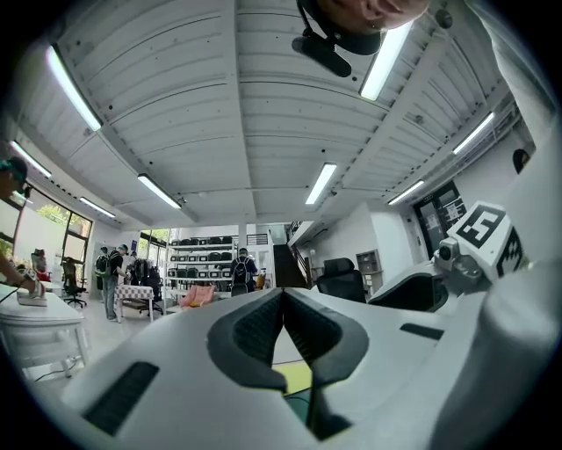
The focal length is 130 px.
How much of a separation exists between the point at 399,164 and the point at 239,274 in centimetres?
408.6

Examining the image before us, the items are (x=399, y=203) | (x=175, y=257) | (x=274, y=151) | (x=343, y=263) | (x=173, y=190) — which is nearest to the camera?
(x=343, y=263)

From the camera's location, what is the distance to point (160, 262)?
4642 mm

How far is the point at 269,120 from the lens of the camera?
56.91 inches

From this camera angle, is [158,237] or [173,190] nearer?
[173,190]

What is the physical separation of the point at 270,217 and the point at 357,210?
2825 millimetres

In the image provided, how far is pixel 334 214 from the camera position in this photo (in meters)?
4.400

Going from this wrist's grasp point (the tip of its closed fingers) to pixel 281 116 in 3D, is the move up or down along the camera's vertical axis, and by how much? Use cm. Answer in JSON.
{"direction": "up", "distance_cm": 141.0}

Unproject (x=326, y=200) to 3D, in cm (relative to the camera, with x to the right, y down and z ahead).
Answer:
(125.0, -65.7, 355.8)

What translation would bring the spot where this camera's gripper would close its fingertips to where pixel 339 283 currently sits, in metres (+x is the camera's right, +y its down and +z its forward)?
(0.561, 0.527, 1.069)

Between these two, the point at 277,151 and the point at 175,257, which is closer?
the point at 277,151

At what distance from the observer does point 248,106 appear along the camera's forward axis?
1231mm

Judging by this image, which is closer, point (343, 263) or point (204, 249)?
point (343, 263)

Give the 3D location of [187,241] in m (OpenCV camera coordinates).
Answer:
(-2.564, 0.462, 3.178)

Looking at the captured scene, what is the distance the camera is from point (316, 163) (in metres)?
2.245

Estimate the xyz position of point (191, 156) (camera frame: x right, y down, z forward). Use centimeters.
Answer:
(-142.5, -109.2, 174.4)

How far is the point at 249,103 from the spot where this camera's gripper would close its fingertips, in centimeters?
184.6

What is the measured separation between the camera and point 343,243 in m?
4.656

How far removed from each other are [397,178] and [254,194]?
12.121 ft

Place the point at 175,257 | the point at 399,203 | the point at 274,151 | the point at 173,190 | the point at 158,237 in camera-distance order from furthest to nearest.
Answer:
the point at 158,237 → the point at 399,203 → the point at 175,257 → the point at 173,190 → the point at 274,151

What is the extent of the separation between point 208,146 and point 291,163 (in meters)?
1.392

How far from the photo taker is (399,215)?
3.587 m

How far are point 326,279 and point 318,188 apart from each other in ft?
5.400

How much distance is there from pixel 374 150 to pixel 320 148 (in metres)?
0.902

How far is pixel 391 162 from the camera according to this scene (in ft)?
7.096

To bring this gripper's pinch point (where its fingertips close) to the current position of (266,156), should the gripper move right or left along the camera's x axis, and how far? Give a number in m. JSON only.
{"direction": "left", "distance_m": 0.250}

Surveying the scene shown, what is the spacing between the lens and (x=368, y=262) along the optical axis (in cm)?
344.9
